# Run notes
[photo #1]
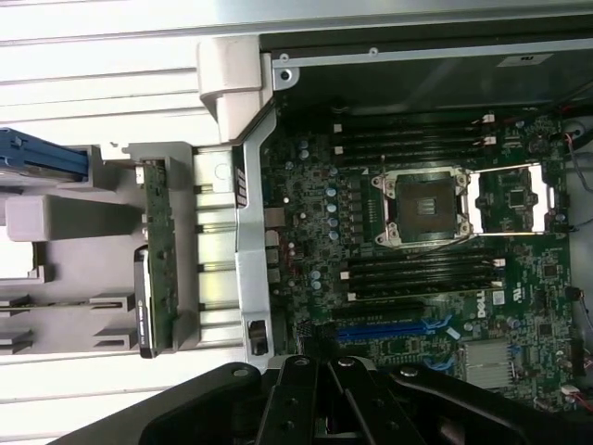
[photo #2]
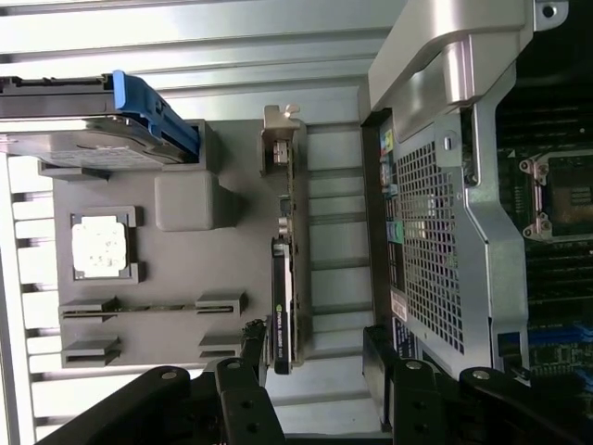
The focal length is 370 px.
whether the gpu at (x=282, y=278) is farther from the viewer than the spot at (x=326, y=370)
no

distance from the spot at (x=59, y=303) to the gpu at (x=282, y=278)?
212 millimeters

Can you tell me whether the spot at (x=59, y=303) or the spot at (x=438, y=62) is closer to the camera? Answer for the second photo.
the spot at (x=438, y=62)

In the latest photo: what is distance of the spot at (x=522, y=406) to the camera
84 millimeters

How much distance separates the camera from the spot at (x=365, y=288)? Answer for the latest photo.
323 millimeters

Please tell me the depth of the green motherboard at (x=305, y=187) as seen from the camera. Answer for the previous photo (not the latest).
352 millimeters

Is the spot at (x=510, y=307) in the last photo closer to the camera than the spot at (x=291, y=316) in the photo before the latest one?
yes

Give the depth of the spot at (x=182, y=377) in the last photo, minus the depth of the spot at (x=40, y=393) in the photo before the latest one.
-278 millimeters

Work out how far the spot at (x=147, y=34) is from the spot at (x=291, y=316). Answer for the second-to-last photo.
318 millimeters

